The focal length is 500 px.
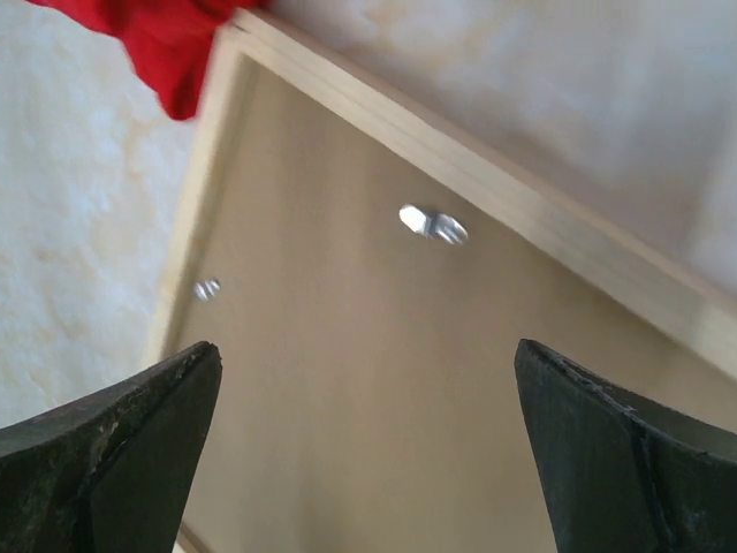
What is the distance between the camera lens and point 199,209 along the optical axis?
0.259 m

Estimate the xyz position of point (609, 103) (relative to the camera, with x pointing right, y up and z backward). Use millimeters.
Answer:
(75, 54, -152)

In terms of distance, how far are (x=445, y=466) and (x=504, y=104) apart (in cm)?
15.3

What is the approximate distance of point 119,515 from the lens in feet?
0.299

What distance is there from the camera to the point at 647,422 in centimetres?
8.3

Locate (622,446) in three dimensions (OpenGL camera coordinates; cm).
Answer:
(4.4, -2.9, -8.4)

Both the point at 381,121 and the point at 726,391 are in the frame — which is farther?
the point at 381,121

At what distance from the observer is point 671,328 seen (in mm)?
157

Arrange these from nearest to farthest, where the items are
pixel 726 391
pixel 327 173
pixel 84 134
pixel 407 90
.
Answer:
1. pixel 726 391
2. pixel 407 90
3. pixel 327 173
4. pixel 84 134

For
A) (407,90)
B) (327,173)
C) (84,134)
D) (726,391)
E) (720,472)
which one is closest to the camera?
(720,472)

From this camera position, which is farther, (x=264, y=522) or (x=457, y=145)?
(x=264, y=522)

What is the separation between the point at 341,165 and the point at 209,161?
0.076 meters

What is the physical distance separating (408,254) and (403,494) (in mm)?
120

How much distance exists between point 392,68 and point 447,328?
103 millimetres

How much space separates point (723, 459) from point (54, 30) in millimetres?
363

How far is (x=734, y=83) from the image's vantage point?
0.134 metres

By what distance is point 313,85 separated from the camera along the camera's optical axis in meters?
0.196

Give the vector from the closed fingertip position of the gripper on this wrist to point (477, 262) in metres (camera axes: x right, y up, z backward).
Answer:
(0.042, 0.027, -0.039)

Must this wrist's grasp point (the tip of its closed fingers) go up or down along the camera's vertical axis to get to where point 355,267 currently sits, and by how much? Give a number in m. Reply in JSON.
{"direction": "up", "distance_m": 0.025}

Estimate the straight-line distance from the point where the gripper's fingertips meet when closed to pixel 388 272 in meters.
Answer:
0.066

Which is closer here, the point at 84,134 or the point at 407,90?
the point at 407,90

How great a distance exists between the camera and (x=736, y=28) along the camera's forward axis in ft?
0.430

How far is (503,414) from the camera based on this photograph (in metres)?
0.198

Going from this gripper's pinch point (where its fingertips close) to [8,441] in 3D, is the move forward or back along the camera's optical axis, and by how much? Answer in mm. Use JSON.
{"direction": "back", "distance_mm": 72}

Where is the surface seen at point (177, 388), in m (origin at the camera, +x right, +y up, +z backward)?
(-0.044, -0.026, -0.117)

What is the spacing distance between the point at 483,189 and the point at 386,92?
0.169ft

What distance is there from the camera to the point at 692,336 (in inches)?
6.09
